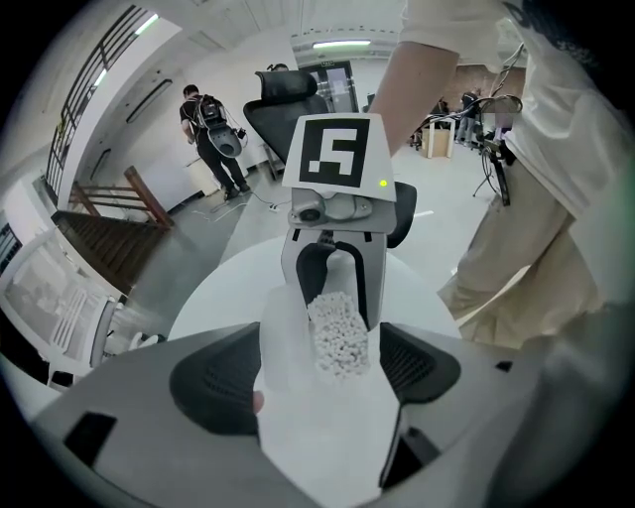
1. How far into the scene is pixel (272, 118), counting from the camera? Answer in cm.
The z-distance from the camera to pixel (272, 118) is 47.9 cm.
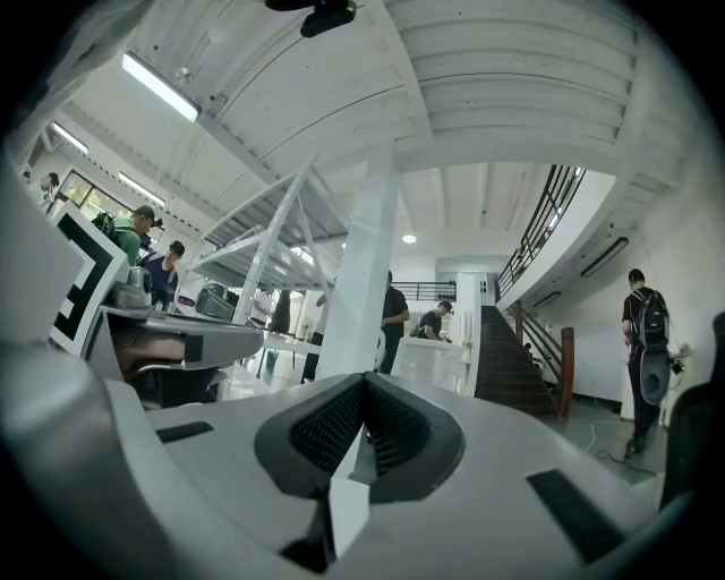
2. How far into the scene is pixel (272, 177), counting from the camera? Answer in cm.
The z-distance from the camera to pixel (272, 177) is 183.4 cm.
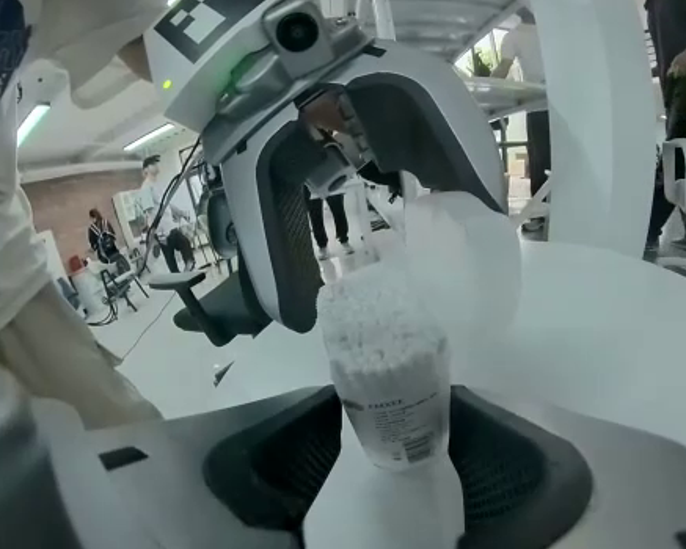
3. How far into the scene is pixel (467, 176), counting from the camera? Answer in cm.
The z-distance from the camera to pixel (467, 176) is 8.9 cm.
